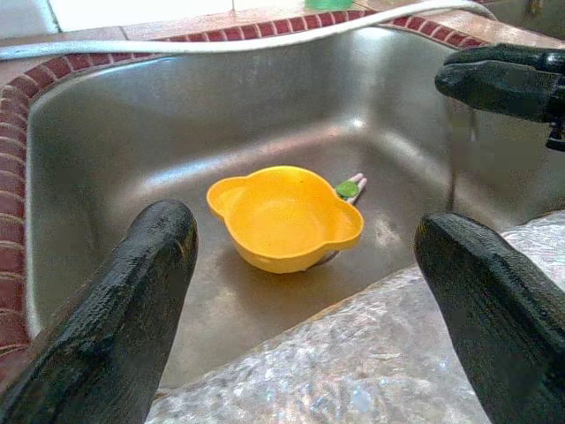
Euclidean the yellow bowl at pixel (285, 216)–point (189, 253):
251 millimeters
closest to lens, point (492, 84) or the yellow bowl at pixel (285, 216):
point (492, 84)
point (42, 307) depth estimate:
153 millimeters
